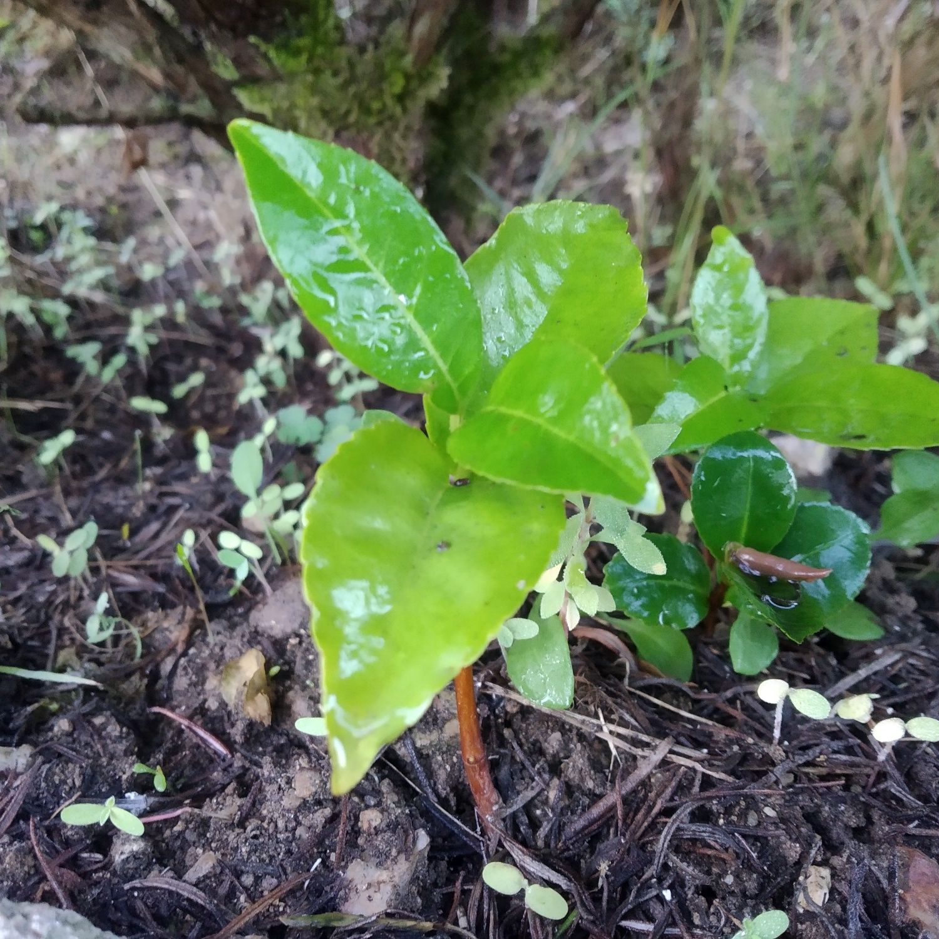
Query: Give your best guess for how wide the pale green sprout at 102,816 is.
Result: 0.5cm.
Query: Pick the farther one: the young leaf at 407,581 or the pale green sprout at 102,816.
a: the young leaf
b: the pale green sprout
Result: b
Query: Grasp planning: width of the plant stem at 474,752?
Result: 0.4cm.
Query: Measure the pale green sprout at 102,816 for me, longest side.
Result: 1.6cm.
